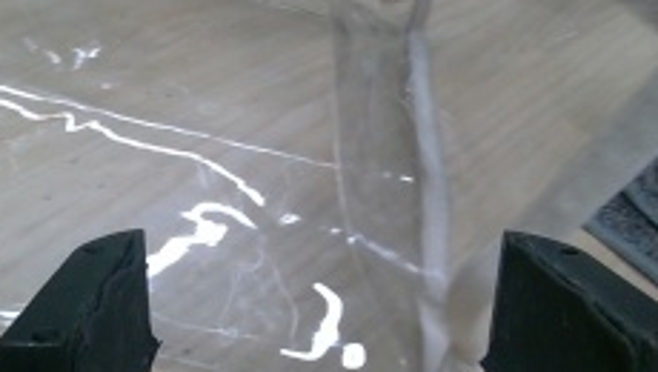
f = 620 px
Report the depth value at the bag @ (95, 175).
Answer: In camera coordinates, the bag @ (95, 175) has a depth of 22.8 cm.
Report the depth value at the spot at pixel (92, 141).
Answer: In camera coordinates, the spot at pixel (92, 141) has a depth of 23.8 cm.
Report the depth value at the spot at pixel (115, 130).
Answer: In camera coordinates, the spot at pixel (115, 130) has a depth of 24.4 cm.
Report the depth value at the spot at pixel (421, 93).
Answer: In camera coordinates, the spot at pixel (421, 93) has a depth of 30.6 cm.
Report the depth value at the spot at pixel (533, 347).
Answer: In camera coordinates, the spot at pixel (533, 347) has a depth of 9.2 cm.
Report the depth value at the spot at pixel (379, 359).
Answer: In camera coordinates, the spot at pixel (379, 359) has a depth of 21.4 cm.
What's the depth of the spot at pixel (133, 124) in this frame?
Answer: From where the picture was taken, the spot at pixel (133, 124) is about 24.8 cm away.
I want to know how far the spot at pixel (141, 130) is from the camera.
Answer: The spot at pixel (141, 130) has a depth from the camera of 24.7 cm.
